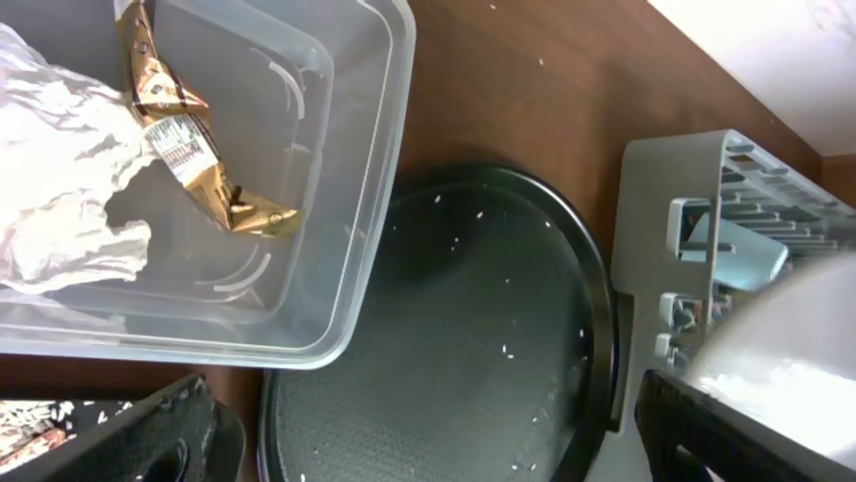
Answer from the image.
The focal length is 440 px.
Distance from the end of the fingers to the white napkin near (60,174), please. Report lengths in cm. Tell me briefly. Answer: The gap between the jaw tips and the white napkin near (60,174) is about 20.8 centimetres.
